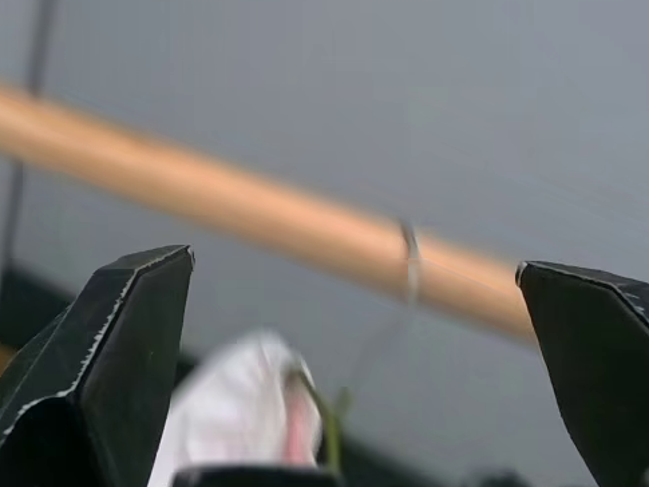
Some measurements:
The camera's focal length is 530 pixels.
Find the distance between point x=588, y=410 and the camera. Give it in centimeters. Around 8.2 cm.
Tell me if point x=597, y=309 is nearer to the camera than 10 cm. Yes.
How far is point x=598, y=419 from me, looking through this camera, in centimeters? Around 8.0 cm.
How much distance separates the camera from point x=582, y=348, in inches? Around 3.4 in.
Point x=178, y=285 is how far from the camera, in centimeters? Around 9.7 cm.
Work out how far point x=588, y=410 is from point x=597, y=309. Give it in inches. Around 0.6 in.
